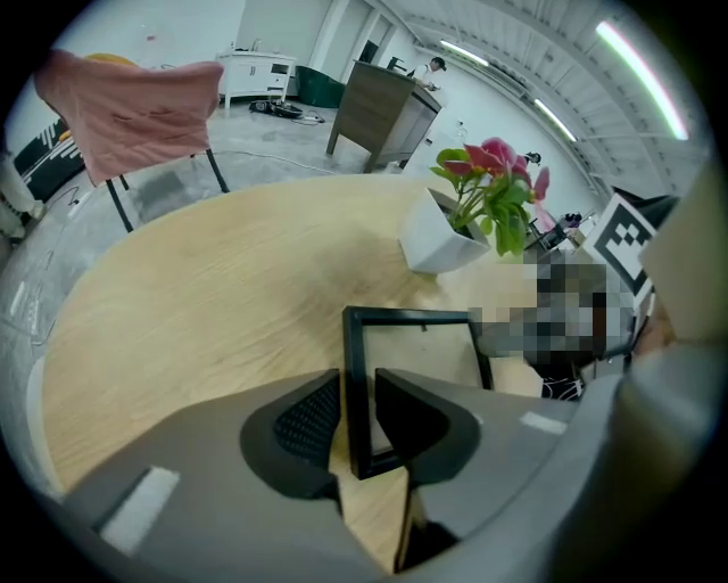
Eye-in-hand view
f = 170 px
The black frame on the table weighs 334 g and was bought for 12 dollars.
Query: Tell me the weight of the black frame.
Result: The black frame weighs 334 g.
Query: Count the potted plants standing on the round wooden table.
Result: There is one potted plant on the table.
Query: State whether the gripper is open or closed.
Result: The gripper is open, with a gap between its two fingers.
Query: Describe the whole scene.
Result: A gripper reaches over a light wooden table that holds a black rectangular frame and a potted plant with pink flowers. A chair with a pink cover stands beyond the table. Farther back in the bright room are a white cabinet, a brown wooden desk and a person wearing a dark cap.
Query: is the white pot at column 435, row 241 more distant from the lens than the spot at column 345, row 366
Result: Yes.
